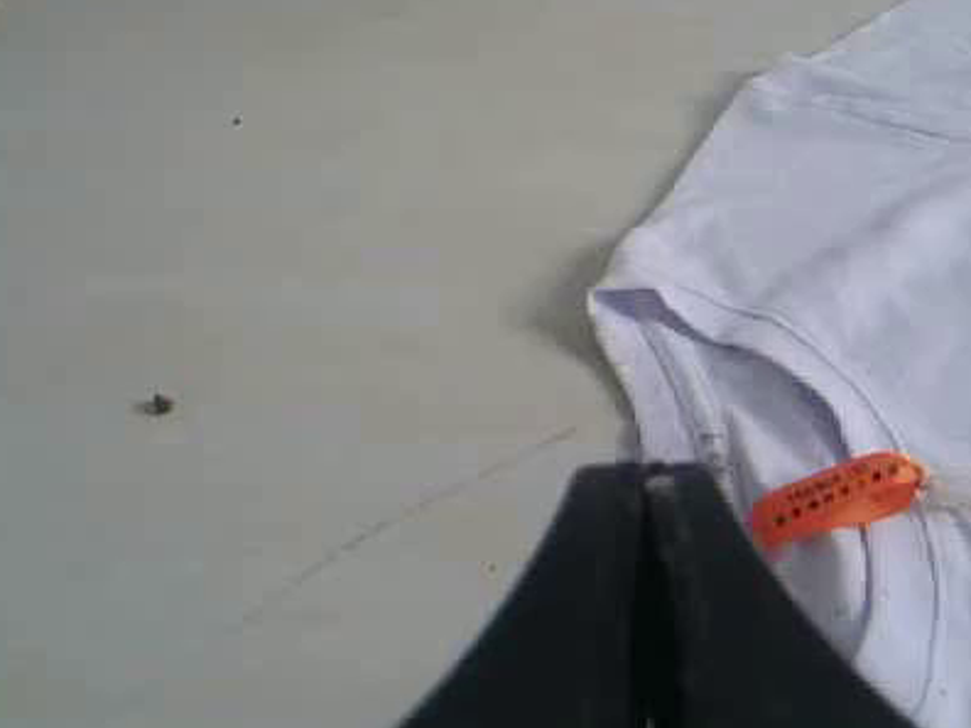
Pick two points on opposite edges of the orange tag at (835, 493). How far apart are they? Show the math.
Physical size ≈ 1.7 cm
Endpoints: (826, 468), (849, 528)
Size in pixels = √((849 - 826)² + (528 - 468)²) = 64 px
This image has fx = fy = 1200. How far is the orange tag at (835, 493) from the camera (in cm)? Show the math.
Distance from the camera = focal length × physical size / size in pixels = 1200 × 1.7 / 64 = 31.9 cm
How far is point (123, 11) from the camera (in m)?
0.595
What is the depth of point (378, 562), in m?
0.323
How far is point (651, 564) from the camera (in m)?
0.095
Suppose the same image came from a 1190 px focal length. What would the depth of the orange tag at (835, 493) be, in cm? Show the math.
Distance from the camera = focal length × physical size / size in pixels = 1190 × 1.7 / 64 = 31.6 cm
